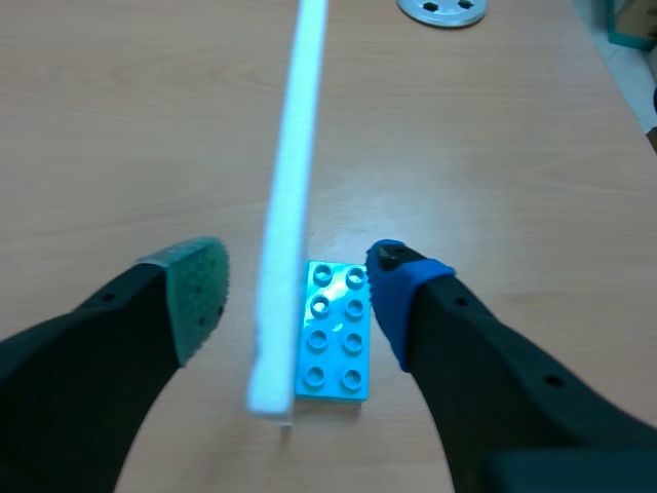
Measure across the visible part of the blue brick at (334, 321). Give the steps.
Real size ≈ 6.3 cm
Edge pixels: (331, 400), (337, 263)
Size in pixels = √((337 − 331)² + (400 − 263)²) = 137 px
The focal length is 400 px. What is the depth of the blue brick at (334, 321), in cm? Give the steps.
Depth = focal length × real size ÷ size in pixels = 400 × 6.3 ÷ 137 = 18.4 cm
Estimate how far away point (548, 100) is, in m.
0.295
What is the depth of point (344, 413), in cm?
19.1
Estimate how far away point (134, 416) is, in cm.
7.4
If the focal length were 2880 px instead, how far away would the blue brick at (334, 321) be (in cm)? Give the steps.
Depth = focal length × real size ÷ size in pixels = 2880 × 6.3 ÷ 137 = 132.4 cm
